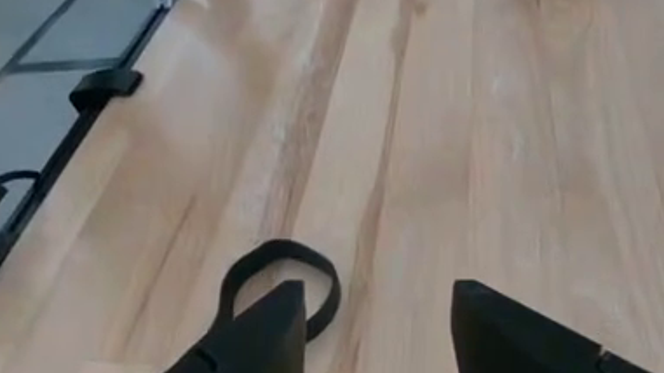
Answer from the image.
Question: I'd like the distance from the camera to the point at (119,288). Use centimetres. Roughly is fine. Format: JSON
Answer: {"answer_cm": 31}

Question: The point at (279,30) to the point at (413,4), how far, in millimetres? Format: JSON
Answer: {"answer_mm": 110}

